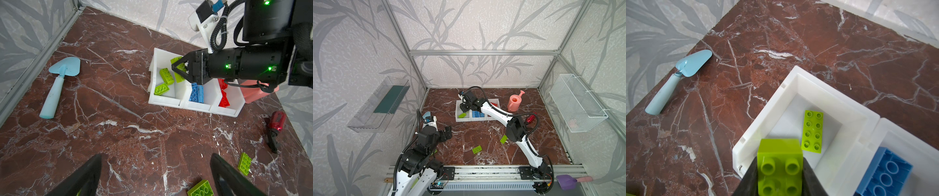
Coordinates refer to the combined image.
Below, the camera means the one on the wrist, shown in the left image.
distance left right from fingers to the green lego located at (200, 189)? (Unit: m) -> 0.125 m right
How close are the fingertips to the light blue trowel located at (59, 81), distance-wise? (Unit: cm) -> 33.6 cm
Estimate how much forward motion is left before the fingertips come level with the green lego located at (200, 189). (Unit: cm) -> 10.0 cm
